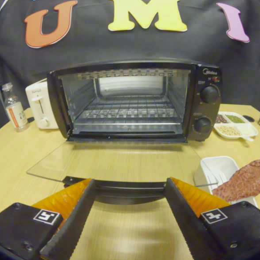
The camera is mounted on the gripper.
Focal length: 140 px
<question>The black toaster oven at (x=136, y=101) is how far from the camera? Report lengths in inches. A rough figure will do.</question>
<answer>18 inches</answer>
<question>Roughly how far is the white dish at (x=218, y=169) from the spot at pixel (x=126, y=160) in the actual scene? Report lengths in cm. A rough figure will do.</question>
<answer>17 centimeters</answer>
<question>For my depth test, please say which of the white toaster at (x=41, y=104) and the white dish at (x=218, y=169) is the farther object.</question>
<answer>the white toaster</answer>
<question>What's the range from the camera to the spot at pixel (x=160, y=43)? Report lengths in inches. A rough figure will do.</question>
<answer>20 inches</answer>
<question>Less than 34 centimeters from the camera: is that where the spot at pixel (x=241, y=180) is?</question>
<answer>yep</answer>
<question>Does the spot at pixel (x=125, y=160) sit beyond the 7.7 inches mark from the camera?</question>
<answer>yep</answer>
